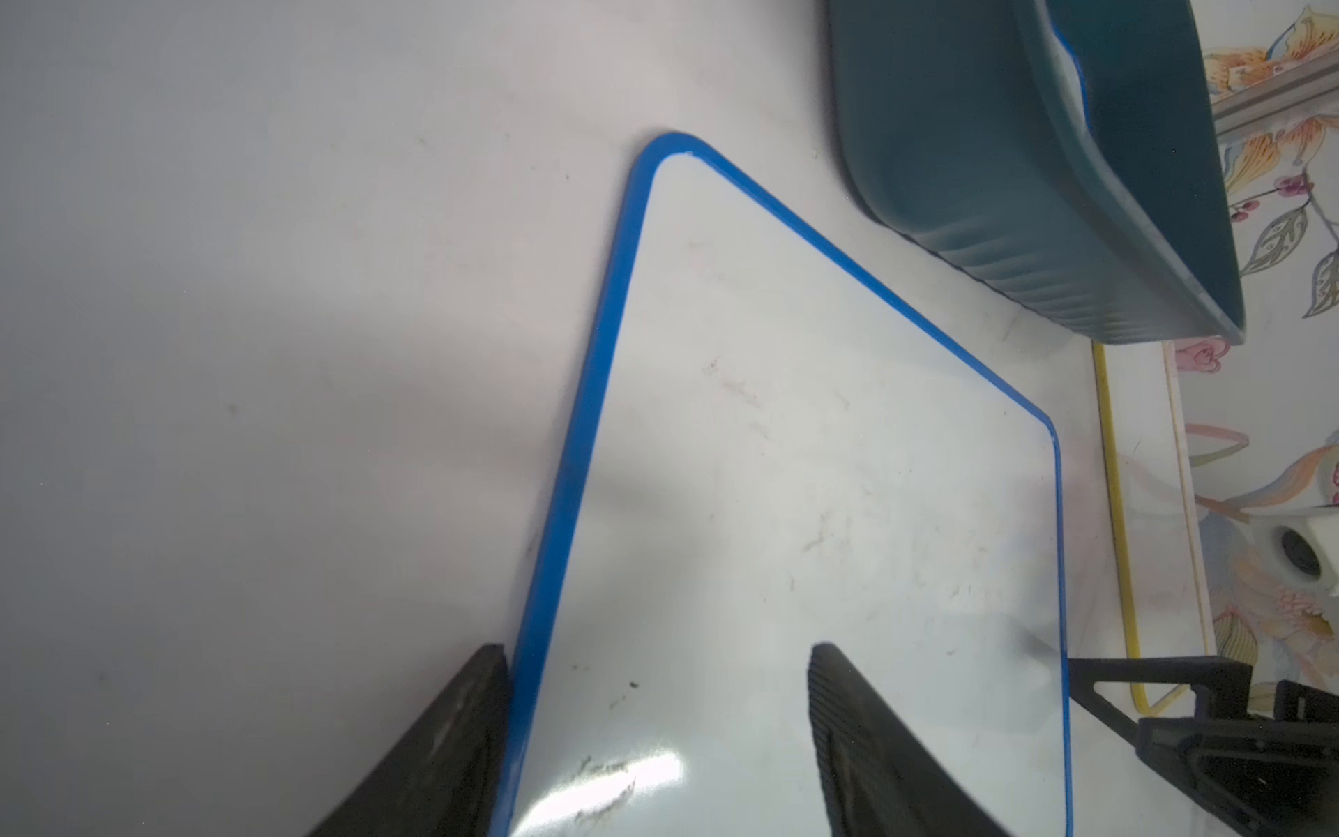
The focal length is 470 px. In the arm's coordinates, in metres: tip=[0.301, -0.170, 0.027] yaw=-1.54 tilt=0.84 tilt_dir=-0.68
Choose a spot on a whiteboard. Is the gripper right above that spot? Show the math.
Whiteboard: at (806, 486)
Where the gripper would land: (614, 643)
Offset right in the picture ~ 0.069 m
Offset up in the picture ~ 0.034 m
Picture right, in the arm's axes = (cos(yaw), sin(yaw)) = (cos(-1.54), sin(-1.54)) = (0.031, -1.000)
Picture up, in the arm's axes = (-sin(yaw), cos(yaw)) = (1.000, 0.031)
Move = offset right * picture right + offset up * picture up = 0.069 * (0.031, -1.000) + 0.034 * (1.000, 0.031) = (0.036, -0.068) m
Goal = tip + move = (0.301, -0.170) + (0.036, -0.068) = (0.337, -0.238) m
Length of the move = sqrt(0.036**2 + (-0.068)**2) = 0.077 m
Lined up (within 0.02 m)? 0.077 >= 0.02, so no
